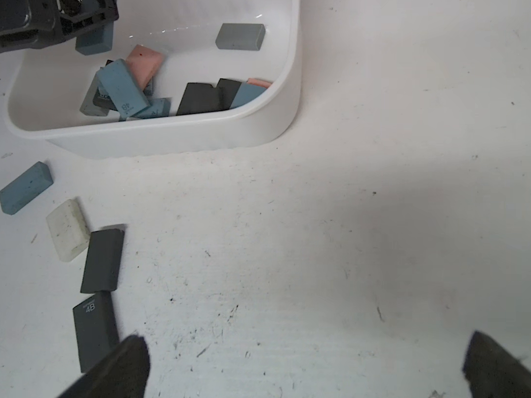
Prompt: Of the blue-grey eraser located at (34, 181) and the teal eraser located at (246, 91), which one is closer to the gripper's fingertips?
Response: the teal eraser

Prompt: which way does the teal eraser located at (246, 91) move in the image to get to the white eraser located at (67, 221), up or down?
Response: down

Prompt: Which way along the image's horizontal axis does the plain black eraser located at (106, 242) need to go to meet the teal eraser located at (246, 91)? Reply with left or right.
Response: right

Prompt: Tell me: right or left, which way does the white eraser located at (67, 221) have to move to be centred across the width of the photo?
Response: right

